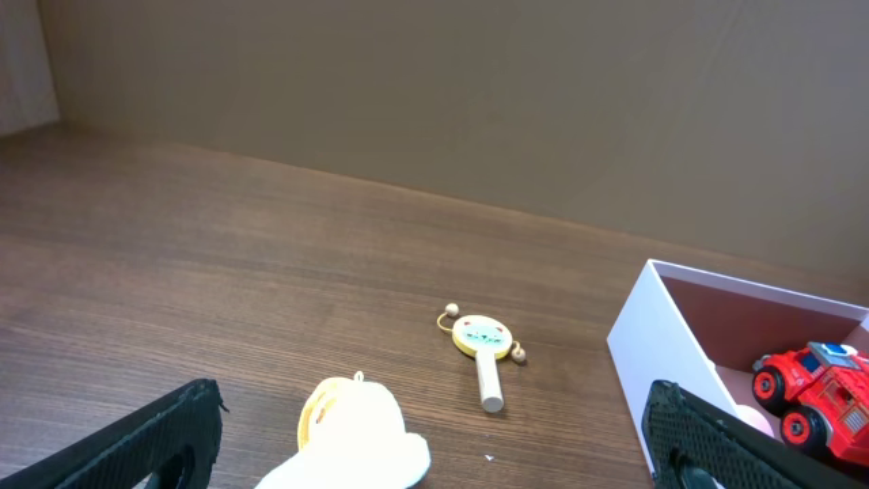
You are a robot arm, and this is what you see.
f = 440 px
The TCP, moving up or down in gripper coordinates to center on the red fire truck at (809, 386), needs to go 17.3cm down.
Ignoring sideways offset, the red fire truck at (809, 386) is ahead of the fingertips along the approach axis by 18.4cm.
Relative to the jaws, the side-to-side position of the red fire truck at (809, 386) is 28.9cm right.
